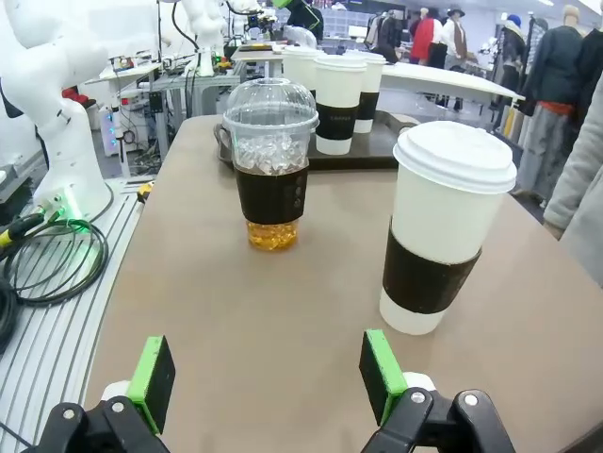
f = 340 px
[request] Hey, which is nearer the camera, the paper cup seen at (443, 227) or the iced coffee seen at (271, 174)?
[reply] paper cup
[request] distance camera the surface at (131, 75)
Report lengths in inches. Number only.
[reply] 74.8
[request] Based on this photo, what's the distance between the surface at (410, 369) and the paper cup seen at (443, 227) (inches)? Number only.
[reply] 4.8
[request] How much greater is the camera distance to the surface at (144, 275) than to the surface at (410, 369) (inches)? Number only.
[reply] 3.1
[request] What's the length of the vector from the iced coffee seen at (271, 174) to the surface at (334, 192) (inches)? Number only.
[reply] 7.6
